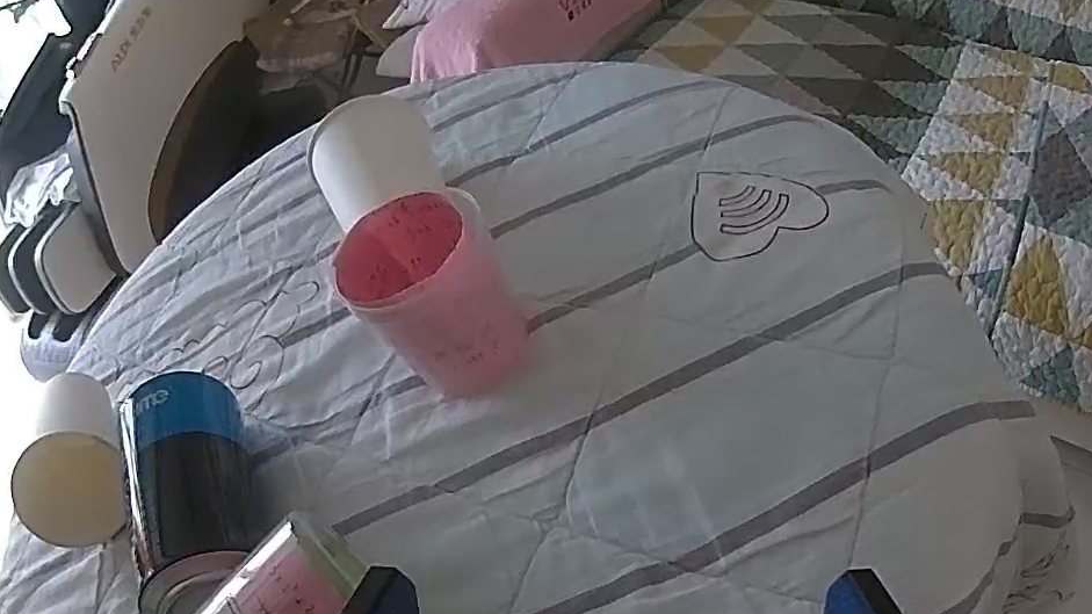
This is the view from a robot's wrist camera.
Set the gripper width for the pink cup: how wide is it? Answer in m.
0.054 m
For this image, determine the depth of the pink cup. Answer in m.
0.254 m
